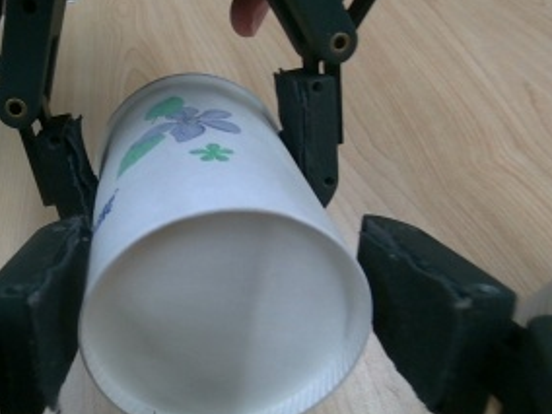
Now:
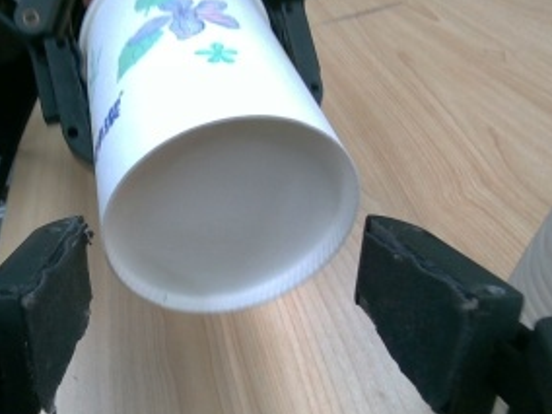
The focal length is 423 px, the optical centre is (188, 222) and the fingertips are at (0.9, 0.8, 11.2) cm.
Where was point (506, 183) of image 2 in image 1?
[543, 147]
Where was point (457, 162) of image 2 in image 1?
[487, 120]
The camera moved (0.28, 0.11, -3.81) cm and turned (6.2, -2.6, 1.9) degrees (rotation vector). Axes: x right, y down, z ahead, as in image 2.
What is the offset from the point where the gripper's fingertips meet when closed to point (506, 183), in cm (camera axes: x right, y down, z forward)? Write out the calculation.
Same point in image 1: (543, 147)
Lens distortion: small
With the camera's turn undone = (543, 147) rotated by (-6.2, 2.6, -1.9) degrees = (569, 179)
Shift in x = 569 - 506 = 63 px
Pixels from centre = 569 - 188 = 381 px
Depth = (focal length × move right - pixels from centre × move ahead) / shift = (423 × 0.28 - 381 × (-3.81)) / 63 = (118.44 - (-1451.61)) / 63 = 1570.05 / 63 = 24.9 cm
Right of the camera ≈ 18.9 cm
Down from the camera ≈ -2.3 cm
Offset = (right, down, depth) - fingertips = (18.9, -2.3, 24.9) - (0.9, 0.8, 11.2) = (18.0, -3.1, 13.7) cm
Between the fingers? no
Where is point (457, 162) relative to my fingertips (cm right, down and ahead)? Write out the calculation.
Same point in image 1: (487, 120)
Lens distortion: small
With the camera's turn undone = (487, 120) rotated by (-6.2, 2.6, -1.9) degrees = (507, 155)
Shift in x = 507 - 457 = 50 px
Pixels from centre = 507 - 188 = 319 px
Depth = (focal length × move right - pixels from centre × move ahead) / shift = (423 × 0.28 - 319 × (-3.81)) / 50 = (118.44 - (-1215.39)) / 50 = 1333.83 / 50 = 26.7 cm
Right of the camera ≈ 17.1 cm
Down from the camera ≈ -3.9 cm
Offset = (right, down, depth) - fingertips = (17.1, -3.9, 26.7) - (0.9, 0.8, 11.2) = (16.2, -4.7, 15.5) cm
Between the fingers? no
